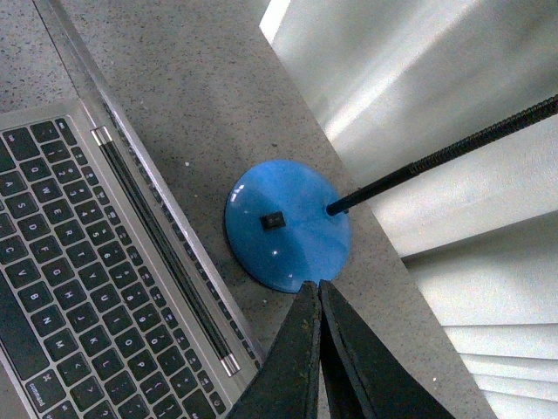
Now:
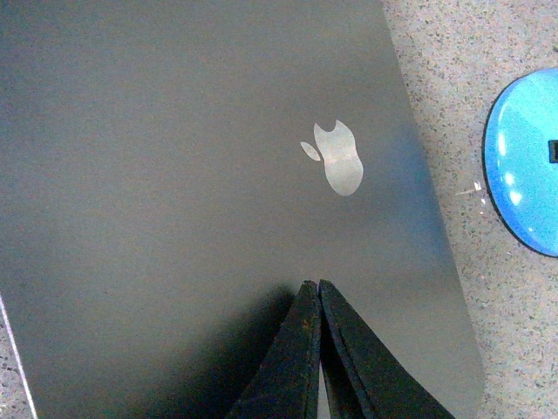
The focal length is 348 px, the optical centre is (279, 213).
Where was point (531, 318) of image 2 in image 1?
hidden
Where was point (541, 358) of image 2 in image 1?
hidden
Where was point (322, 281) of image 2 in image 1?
on the gripper
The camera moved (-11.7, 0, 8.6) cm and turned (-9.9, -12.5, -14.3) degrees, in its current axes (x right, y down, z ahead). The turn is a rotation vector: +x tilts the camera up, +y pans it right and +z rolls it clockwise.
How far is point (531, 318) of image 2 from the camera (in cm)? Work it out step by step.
Same point in image 1: hidden, so can't triangulate
Depth by eye ~ 24.2 cm
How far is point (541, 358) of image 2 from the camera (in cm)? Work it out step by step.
Same point in image 1: hidden, so can't triangulate
Depth by eye ~ 24.1 cm
